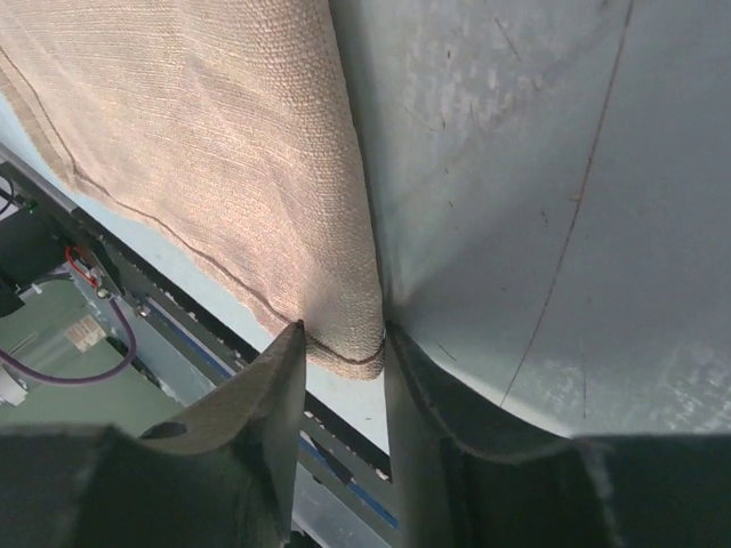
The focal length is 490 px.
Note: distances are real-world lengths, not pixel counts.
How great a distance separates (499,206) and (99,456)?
7.6cm

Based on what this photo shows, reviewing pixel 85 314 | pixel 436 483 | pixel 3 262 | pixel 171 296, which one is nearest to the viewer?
pixel 436 483

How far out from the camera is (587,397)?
108 mm

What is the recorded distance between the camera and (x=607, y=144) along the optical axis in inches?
2.76

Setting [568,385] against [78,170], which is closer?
[568,385]

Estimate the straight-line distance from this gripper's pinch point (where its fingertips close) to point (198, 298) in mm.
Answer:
175

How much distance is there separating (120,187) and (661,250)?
23.2 centimetres

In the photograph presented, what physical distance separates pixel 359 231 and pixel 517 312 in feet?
0.13

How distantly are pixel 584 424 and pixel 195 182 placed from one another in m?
0.14

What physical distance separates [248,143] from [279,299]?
0.206 ft

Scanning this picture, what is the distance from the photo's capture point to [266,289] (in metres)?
0.18

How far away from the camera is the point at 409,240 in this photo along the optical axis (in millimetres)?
114

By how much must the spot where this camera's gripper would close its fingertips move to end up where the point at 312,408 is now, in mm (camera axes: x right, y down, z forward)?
(-24, 59, 127)

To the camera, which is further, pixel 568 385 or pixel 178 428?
pixel 568 385

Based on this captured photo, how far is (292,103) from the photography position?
0.10m

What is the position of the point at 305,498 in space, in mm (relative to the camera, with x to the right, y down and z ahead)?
(-60, 225, 491)

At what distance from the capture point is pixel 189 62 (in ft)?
0.41

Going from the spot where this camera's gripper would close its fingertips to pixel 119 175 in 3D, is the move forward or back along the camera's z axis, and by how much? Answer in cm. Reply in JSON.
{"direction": "forward", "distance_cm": 7.4}

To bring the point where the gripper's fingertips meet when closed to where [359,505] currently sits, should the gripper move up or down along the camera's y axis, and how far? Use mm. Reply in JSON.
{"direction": "down", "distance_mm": 137}

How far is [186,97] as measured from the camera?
0.14 meters

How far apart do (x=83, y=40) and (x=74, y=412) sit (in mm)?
941

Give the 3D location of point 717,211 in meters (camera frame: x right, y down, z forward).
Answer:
(0.047, -0.008, 0.066)

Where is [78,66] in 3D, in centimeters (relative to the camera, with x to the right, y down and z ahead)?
(-10.8, -7.8, 18.0)

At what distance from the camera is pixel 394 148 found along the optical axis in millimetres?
99

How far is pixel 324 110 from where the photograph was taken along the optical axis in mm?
98

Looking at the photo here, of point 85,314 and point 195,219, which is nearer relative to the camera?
point 195,219

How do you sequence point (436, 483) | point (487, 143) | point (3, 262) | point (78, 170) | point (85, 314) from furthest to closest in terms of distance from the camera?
1. point (85, 314)
2. point (3, 262)
3. point (78, 170)
4. point (487, 143)
5. point (436, 483)
